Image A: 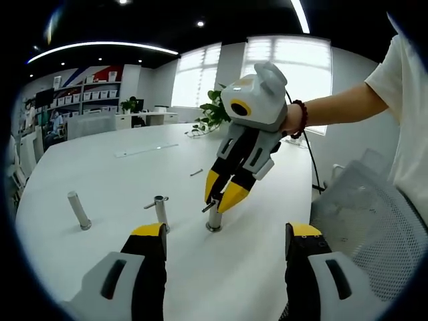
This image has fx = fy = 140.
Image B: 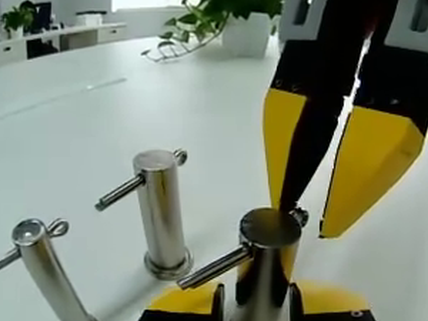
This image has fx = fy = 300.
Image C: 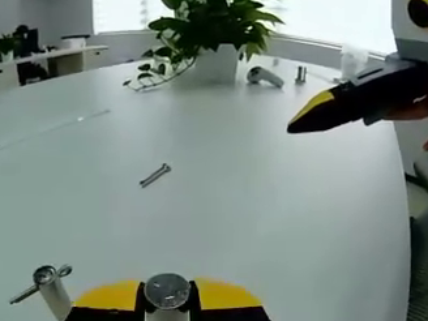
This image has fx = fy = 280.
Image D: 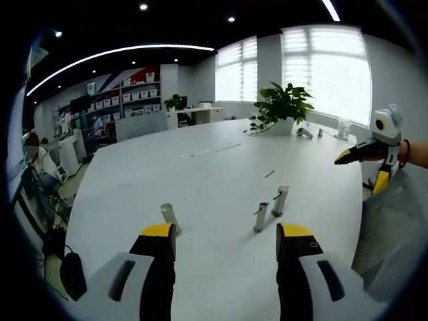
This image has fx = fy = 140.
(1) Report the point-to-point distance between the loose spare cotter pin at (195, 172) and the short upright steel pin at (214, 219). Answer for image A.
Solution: 21.1 cm
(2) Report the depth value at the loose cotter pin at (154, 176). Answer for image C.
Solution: 32.2 cm
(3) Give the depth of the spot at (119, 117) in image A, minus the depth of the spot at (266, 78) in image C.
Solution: 121.7 cm
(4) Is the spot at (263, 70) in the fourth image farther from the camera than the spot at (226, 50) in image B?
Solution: Yes
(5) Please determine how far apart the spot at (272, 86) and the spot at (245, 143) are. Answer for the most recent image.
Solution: 247.7 cm
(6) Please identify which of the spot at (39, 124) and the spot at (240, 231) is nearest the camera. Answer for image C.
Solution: The spot at (240, 231)
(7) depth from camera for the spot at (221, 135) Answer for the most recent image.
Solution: 82.5 cm
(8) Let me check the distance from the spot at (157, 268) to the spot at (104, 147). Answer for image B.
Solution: 16.8 cm
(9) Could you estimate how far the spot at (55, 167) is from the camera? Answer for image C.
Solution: 32.6 cm
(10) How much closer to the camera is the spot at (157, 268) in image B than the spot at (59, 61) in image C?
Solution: 297.4 cm
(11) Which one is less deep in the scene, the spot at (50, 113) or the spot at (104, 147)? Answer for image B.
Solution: The spot at (104, 147)
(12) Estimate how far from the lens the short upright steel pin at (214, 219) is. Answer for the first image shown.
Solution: 20.0 cm
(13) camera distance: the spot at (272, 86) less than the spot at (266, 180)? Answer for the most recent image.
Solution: No
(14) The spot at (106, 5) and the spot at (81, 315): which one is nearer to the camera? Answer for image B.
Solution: The spot at (81, 315)
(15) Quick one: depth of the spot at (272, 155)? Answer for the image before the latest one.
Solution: 40.1 cm
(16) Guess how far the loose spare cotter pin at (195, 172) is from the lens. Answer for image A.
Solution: 39.2 cm
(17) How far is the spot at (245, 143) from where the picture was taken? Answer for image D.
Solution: 69.2 cm
